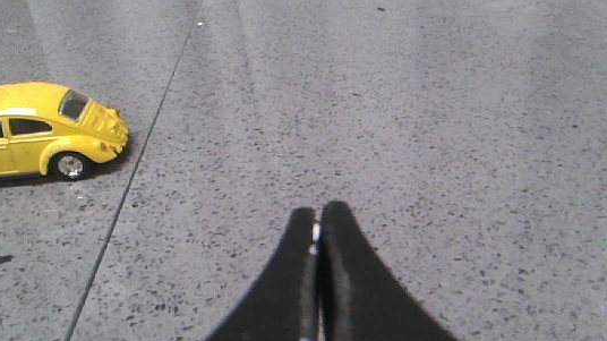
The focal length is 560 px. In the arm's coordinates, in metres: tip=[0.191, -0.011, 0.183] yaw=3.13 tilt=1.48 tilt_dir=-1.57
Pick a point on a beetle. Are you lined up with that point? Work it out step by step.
Beetle: pixel (34, 133)
Where the gripper would land if lowered vertically: below the image
Error right in the image ~ -0.145 m
Error up in the image ~ 0.143 m
Image right, in the arm's axes = (cos(yaw), sin(yaw)) = (cos(3.13), sin(3.13)) = (-1.000, 0.012)
Image up, in the arm's axes = (-sin(yaw), cos(yaw)) = (-0.012, -1.000)
Move = error right * image right + error up * image up = -0.145 * (-1.000, 0.012) + 0.143 * (-0.012, -1.000) = (0.143, -0.145) m
Target = tip + move = (0.191, -0.011) + (0.143, -0.145) = (0.334, -0.156) m
Length of the move = sqrt(0.143**2 + (-0.145)**2) = 0.204 m
Lined up (within 0.02 m)? 0.204 >= 0.02, so no
